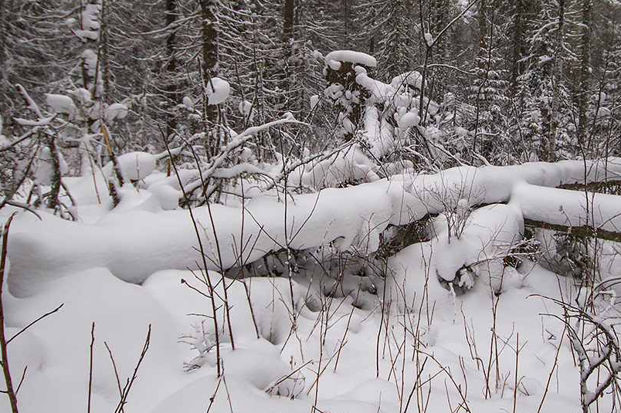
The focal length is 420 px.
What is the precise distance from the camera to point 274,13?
45.5 feet

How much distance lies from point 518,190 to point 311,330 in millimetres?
2632

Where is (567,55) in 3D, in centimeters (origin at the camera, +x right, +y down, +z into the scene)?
(711, -411, 985)

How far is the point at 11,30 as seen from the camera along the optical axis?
37.2ft

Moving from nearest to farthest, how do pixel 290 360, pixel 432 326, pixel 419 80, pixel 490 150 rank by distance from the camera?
pixel 290 360, pixel 432 326, pixel 419 80, pixel 490 150

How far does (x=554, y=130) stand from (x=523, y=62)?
11.5 ft

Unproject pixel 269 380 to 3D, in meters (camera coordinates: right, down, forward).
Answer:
(-0.15, 0.82, 2.34)

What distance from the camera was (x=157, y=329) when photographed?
8.59 ft

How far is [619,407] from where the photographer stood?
2193 mm

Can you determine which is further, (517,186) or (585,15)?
(585,15)

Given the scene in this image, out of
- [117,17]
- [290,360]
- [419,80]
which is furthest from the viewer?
[117,17]

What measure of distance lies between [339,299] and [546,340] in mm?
1583

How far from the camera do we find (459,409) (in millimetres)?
2225

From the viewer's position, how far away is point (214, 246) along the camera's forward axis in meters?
3.19

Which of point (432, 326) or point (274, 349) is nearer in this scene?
point (274, 349)

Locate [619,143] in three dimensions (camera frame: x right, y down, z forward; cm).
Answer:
(679, -134, 798)

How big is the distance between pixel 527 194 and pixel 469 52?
12.5 m

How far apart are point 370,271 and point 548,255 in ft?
6.74

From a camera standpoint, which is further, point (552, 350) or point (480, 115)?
point (480, 115)

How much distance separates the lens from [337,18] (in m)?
22.0

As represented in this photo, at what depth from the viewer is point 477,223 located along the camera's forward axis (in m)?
3.82

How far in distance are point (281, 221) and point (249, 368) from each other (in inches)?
48.6

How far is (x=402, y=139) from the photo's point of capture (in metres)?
5.01
